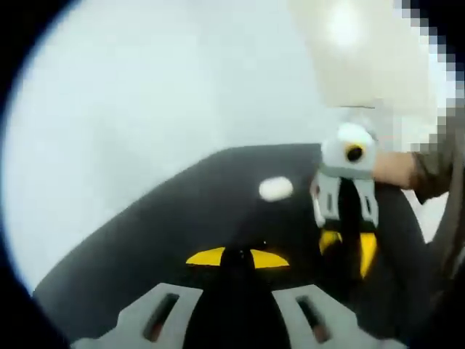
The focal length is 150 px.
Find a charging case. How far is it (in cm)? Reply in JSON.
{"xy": [276, 188], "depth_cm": 27.0}
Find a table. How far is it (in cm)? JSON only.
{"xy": [182, 218], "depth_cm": 28.5}
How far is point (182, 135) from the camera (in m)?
0.58
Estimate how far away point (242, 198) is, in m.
0.30
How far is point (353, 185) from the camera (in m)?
0.17
